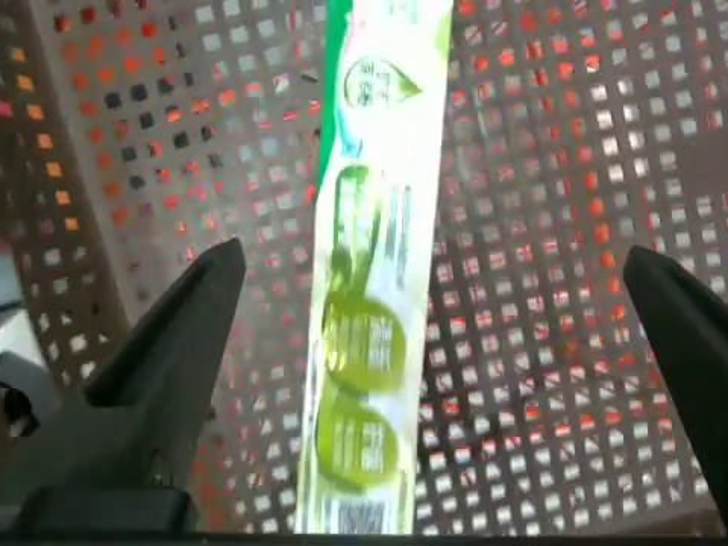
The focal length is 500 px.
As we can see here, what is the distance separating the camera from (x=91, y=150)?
8.21 inches

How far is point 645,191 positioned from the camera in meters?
0.195

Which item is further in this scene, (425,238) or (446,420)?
(446,420)

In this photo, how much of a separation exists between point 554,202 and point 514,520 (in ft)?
0.459

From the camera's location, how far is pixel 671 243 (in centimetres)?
19.6

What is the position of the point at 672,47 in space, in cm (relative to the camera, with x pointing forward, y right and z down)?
(18.7, 12.3, -9.0)

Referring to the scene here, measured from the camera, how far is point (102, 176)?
209 mm

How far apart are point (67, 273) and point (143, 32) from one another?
0.099 m

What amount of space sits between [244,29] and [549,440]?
21.2 centimetres

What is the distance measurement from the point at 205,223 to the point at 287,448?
0.104 metres

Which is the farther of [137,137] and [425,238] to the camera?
[137,137]

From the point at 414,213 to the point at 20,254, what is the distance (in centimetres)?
13.9

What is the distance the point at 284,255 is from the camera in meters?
0.210

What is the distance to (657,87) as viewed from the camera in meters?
0.189

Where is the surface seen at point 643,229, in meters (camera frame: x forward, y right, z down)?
(0.196, 0.116, -0.018)

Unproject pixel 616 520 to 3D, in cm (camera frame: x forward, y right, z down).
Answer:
(21.1, 11.3, 11.1)

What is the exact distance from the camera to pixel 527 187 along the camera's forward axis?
19.7 centimetres

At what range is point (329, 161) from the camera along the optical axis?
0.151 m

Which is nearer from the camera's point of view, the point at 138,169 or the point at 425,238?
the point at 425,238

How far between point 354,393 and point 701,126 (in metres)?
0.174

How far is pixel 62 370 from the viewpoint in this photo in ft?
0.610
